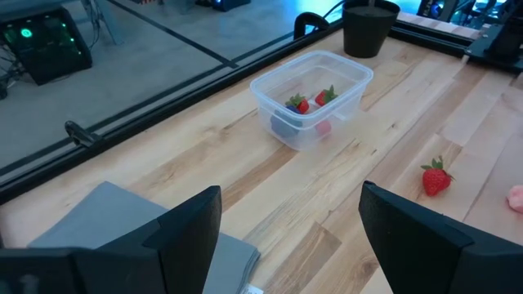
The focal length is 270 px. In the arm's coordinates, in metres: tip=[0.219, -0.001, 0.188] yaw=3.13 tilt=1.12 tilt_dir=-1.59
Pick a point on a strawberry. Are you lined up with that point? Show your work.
Strawberry: at (436, 178)
Going straight down, the gripper lands: below the image
Gap right in the image: about 0.214 m
Gap up in the image: about 0.146 m
Image right, in the arm's axes = (cos(yaw), sin(yaw)) = (cos(3.13), sin(3.13)) = (-1.000, 0.012)
Image up, in the arm's axes = (-sin(yaw), cos(yaw)) = (-0.012, -1.000)
Move = gap right * image right + gap up * image up = 0.214 * (-1.000, 0.012) + 0.146 * (-0.012, -1.000) = (-0.216, -0.143) m
New position = tip + move = (0.219, -0.001) + (-0.216, -0.143) = (0.003, -0.144) m
Distance to move = sqrt((-0.216)^2 + (-0.143)^2) = 0.259 m
Lined up (within 0.02 m)? 0.259 >= 0.02, so no
